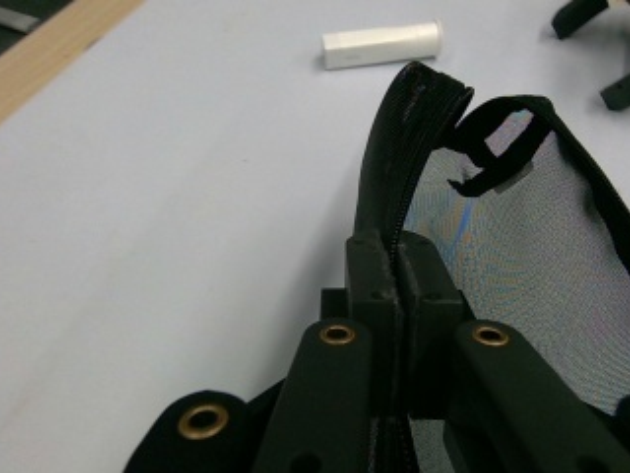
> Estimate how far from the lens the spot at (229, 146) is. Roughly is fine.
Looks like 0.29m.
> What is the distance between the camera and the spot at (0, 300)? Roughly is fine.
The spot at (0, 300) sits about 0.24m away.
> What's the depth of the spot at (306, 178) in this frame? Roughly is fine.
The spot at (306, 178) sits about 0.27m away.
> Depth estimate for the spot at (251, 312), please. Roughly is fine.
Close to 0.23m.
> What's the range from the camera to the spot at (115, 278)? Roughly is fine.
0.24m.
